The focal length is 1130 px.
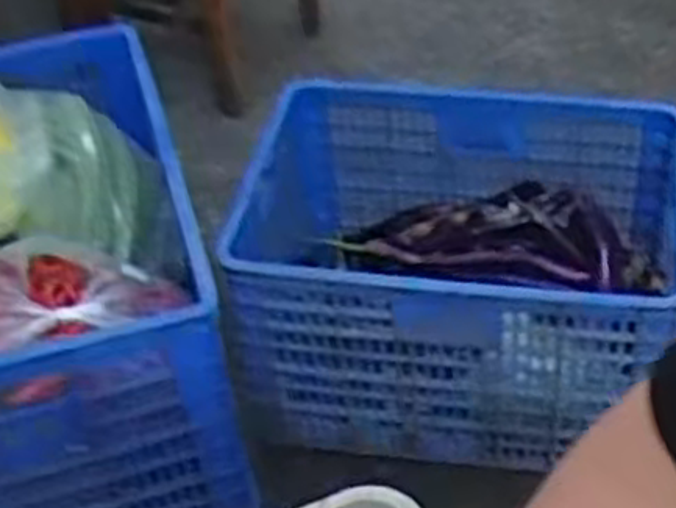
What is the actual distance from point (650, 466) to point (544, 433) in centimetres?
132.7

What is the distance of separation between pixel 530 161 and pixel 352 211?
291 millimetres

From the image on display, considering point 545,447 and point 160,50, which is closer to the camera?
point 545,447

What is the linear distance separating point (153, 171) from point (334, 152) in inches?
10.51

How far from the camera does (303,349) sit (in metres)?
1.528

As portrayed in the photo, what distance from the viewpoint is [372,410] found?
158.3 cm

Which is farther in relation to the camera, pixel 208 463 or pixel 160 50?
pixel 160 50

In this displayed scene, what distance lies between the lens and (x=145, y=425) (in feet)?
4.656

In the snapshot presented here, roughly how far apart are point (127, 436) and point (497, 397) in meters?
0.476

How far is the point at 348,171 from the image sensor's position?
1.743m

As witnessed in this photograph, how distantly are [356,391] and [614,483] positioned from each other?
1.284m

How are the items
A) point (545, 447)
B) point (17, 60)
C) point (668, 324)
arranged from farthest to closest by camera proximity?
point (17, 60) > point (545, 447) > point (668, 324)

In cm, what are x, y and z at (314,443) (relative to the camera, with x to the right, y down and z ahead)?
(-3.2, 26.7, 161.5)

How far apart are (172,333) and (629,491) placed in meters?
1.093

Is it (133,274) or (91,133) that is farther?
(91,133)

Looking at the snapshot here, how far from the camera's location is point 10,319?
1.375m

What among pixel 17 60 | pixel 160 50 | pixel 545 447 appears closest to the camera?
pixel 545 447

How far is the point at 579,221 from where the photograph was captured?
1.726 m

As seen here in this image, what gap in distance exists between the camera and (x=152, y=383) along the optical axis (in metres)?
1.370

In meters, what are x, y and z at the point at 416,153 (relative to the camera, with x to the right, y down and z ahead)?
(0.120, -0.153, 1.730)

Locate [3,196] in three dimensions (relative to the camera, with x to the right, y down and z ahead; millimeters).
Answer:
(-445, -77, 1582)

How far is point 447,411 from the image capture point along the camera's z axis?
1551 mm

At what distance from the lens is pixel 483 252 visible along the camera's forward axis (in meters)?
1.746
